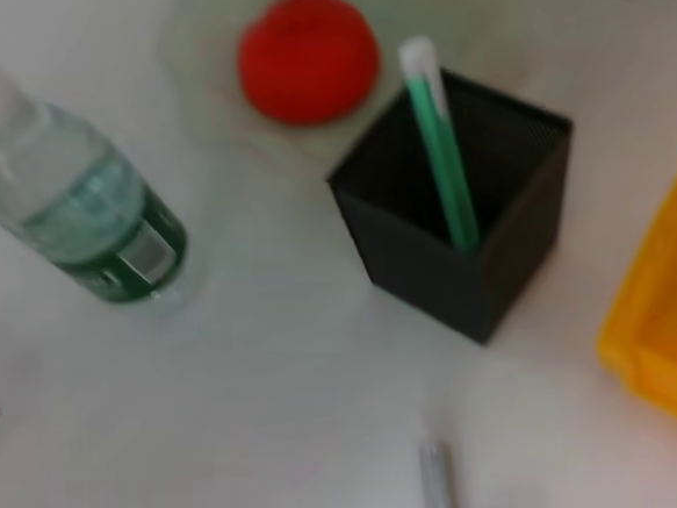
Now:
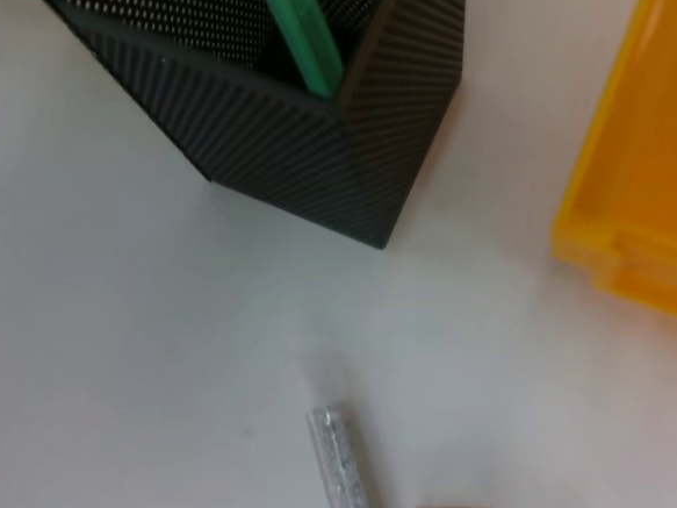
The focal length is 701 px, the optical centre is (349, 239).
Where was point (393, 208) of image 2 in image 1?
[496, 321]
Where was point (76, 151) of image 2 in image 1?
[290, 253]
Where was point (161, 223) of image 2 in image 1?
[340, 308]
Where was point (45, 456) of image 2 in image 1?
[248, 447]
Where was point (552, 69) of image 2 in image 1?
[618, 243]
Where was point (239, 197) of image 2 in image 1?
[393, 298]
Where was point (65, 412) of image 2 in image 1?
[264, 421]
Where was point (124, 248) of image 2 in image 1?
[314, 320]
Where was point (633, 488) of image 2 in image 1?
out of view
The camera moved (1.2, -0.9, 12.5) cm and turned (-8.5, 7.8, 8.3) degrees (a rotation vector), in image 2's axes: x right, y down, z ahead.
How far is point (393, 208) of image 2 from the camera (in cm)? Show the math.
In image 1: (496, 321)
Lens distortion: small
With the camera's turn undone = (496, 321) rotated by (8.5, -7.8, -8.3) degrees = (401, 202)
Parallax in x = 401 - 393 = 8 px, too small to triangulate
Depth by eye ~ 22.3 cm
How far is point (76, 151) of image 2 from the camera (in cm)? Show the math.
In image 1: (290, 253)
Lens distortion: small
With the camera's turn undone = (290, 253) rotated by (8.5, -7.8, -8.3) degrees = (187, 164)
Parallax in x = 187 - 76 = 111 px
Pixels from centre = 187 - 349 = -162 px
Depth = (focal length * move right - pixels from centre * move ahead) / parallax = (701 * 1.2 - (-162) * 12.5) / 111 = (841.2 - (-2025)) / 111 = 2866.2 / 111 = 25.8 cm
